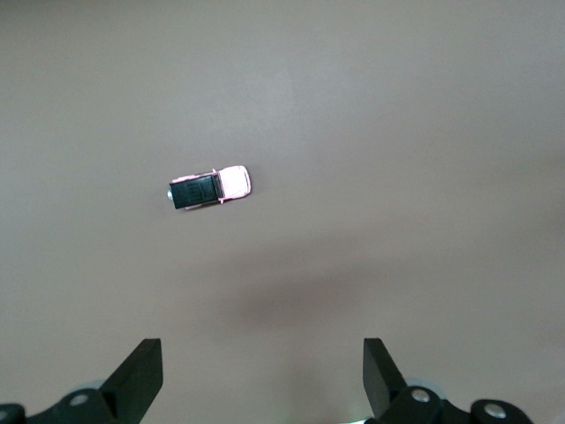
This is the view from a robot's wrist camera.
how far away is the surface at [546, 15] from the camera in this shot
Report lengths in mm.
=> ~542mm.
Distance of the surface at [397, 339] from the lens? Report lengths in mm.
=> ~626mm.
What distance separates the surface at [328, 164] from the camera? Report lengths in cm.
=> ~57.7cm.
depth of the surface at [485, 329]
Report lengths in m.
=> ~0.623m.
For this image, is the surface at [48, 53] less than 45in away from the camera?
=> Yes.
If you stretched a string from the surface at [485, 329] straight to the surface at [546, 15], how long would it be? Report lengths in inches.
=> ~21.1in.
